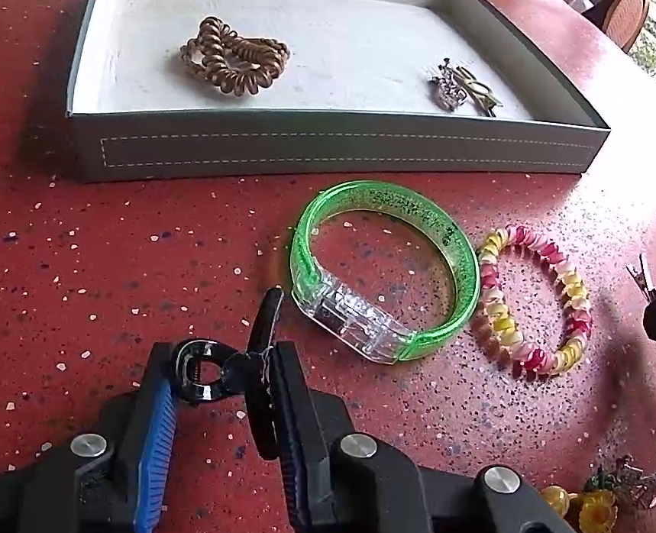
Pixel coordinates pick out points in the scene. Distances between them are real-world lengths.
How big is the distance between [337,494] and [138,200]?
144mm

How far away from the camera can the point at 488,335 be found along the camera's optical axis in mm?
178

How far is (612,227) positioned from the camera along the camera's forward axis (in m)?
0.243

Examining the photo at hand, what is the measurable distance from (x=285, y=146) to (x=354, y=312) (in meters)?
0.077

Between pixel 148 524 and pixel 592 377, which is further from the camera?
pixel 592 377

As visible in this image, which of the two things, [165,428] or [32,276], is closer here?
[165,428]

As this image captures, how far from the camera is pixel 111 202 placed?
17.3 cm

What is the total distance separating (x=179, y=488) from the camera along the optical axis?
0.121 meters

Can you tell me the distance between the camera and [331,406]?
0.099 m

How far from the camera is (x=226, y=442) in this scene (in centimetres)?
13.3

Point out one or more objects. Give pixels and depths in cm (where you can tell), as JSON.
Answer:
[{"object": "green bangle", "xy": [381, 271]}, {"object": "brown coil hair tie", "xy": [232, 57]}, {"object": "grey tray", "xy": [335, 153], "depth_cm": 19.8}, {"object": "sparkly brooch", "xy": [610, 492]}, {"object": "pink-yellow bead bracelet", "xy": [538, 298]}]

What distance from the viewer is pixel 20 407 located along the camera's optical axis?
0.393ft

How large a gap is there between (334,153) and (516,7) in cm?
40.7

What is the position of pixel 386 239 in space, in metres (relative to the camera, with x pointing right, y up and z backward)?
(0.025, 0.011, -0.194)

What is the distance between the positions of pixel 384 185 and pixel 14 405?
0.161 m

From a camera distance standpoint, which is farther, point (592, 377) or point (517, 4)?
point (517, 4)

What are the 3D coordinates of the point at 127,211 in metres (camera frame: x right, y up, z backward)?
(-0.078, 0.021, -0.172)

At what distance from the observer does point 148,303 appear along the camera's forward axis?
153 millimetres
